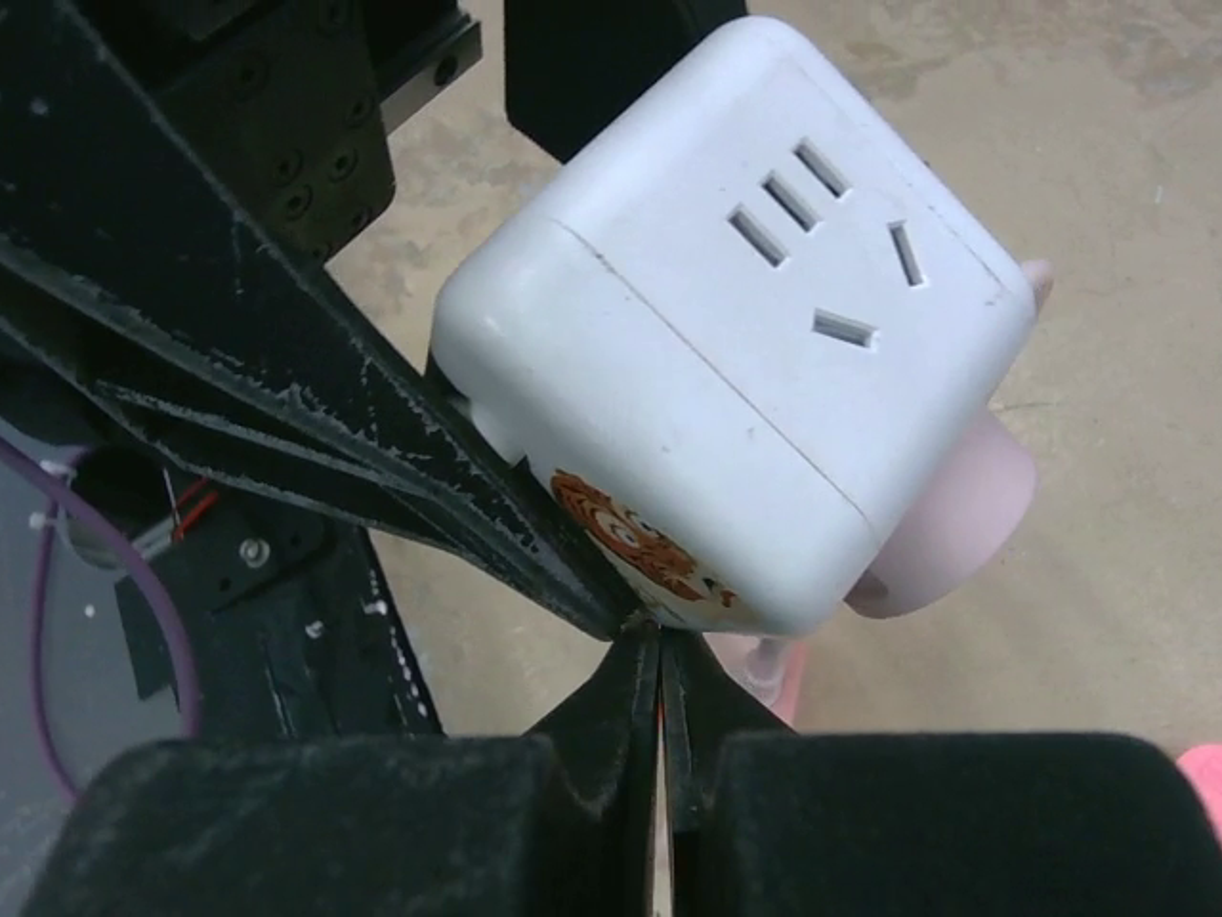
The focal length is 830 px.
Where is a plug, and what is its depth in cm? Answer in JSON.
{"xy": [732, 325], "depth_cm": 9.0}
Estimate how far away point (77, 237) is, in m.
0.071
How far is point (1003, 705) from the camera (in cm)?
29.8
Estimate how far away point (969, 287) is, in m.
0.101
